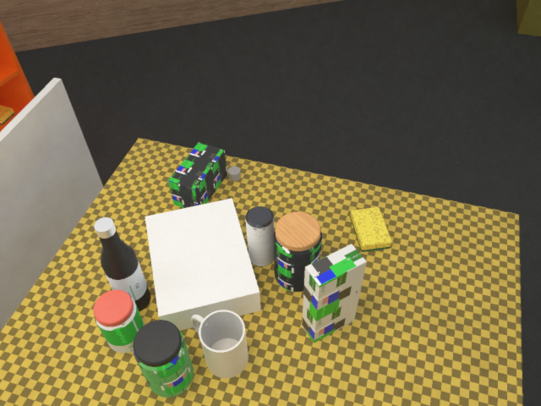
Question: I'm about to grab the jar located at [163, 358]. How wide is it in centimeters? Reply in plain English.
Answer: The width of the jar located at [163, 358] is 7.5 cm.

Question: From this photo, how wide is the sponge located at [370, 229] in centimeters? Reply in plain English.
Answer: To fit around the sponge located at [370, 229], the fingers should spread 6.6 cm.

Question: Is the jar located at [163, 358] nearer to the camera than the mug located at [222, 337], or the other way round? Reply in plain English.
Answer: For the mug located at [222, 337] versus the jar located at [163, 358], closer to the camera is the jar.

